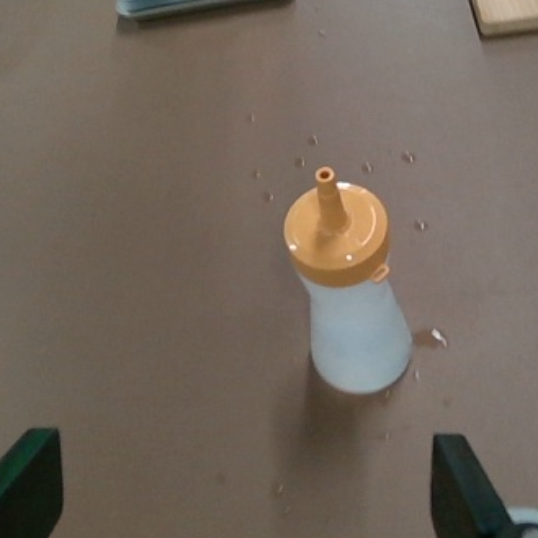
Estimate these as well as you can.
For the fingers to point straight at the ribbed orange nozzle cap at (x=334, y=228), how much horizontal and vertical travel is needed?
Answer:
Just 3.0 centimeters to the right and 4.0 centimeters up.
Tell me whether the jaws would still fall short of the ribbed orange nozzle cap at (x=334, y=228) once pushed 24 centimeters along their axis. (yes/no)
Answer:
no
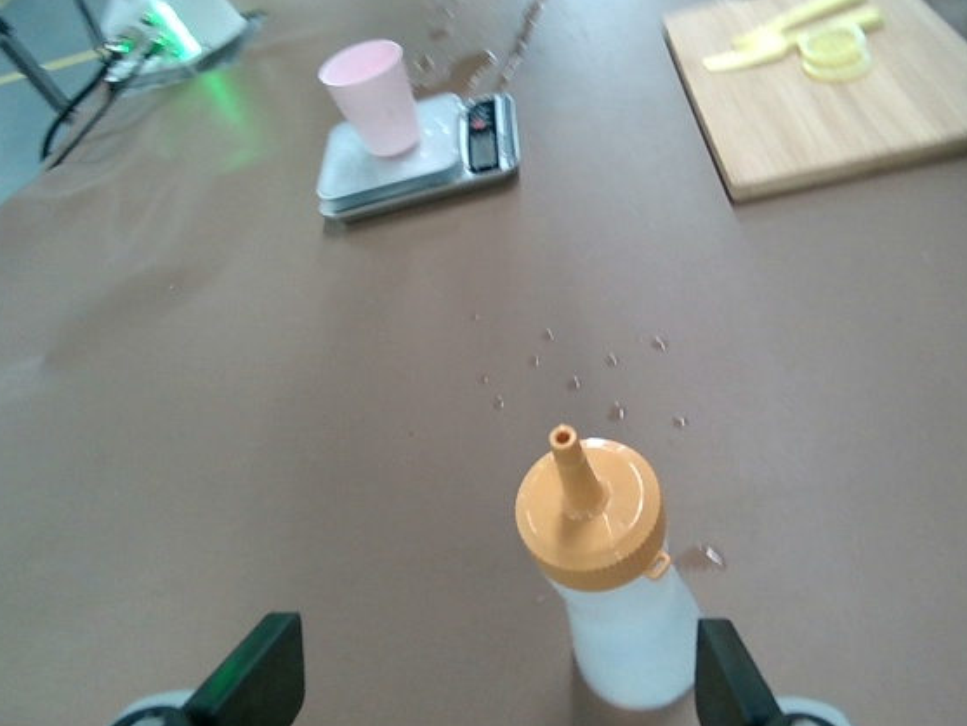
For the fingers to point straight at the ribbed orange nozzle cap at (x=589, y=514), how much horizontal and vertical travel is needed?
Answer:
Just 2.5 centimeters to the right and 0.8 centimeters up.
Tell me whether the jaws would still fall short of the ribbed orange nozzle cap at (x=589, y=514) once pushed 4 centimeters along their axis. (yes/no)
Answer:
yes
